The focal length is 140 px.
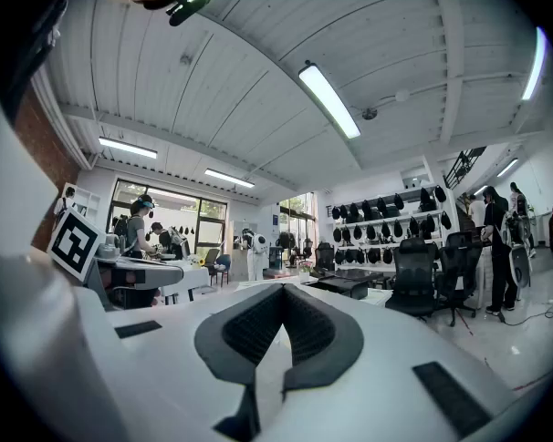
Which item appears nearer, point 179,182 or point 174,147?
point 174,147

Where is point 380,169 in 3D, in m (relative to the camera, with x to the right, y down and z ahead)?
(2.316, -1.161, 2.514)

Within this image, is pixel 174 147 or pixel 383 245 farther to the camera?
pixel 174 147

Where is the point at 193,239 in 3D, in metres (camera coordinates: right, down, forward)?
(-2.710, 0.608, 4.176)

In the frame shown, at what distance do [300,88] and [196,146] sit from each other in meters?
2.118

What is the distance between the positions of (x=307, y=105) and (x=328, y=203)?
18.920 ft

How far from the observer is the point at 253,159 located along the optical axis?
9.554 feet

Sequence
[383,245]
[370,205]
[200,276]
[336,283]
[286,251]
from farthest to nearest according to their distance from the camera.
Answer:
[286,251] > [370,205] > [383,245] > [200,276] > [336,283]

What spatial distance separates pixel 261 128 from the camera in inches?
79.51

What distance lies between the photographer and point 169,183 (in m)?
3.599

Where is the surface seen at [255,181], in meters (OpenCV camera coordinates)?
(-0.623, -1.180, 4.042)

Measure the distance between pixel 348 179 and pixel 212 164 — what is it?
3.348 m

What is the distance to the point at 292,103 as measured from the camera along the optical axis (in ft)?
5.025

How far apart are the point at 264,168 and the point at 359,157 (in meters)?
2.279

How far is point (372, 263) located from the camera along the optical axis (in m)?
1.999

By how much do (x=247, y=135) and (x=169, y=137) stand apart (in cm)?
145.5

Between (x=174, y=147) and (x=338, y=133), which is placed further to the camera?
(x=174, y=147)

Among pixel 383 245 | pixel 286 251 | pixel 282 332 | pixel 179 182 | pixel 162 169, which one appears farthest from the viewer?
pixel 286 251

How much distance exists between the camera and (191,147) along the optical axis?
219.8 centimetres

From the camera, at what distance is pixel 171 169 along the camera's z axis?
3.125 metres

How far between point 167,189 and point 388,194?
18.538ft

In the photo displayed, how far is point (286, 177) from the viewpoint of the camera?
12.311 feet

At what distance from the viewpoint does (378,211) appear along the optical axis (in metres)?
2.160
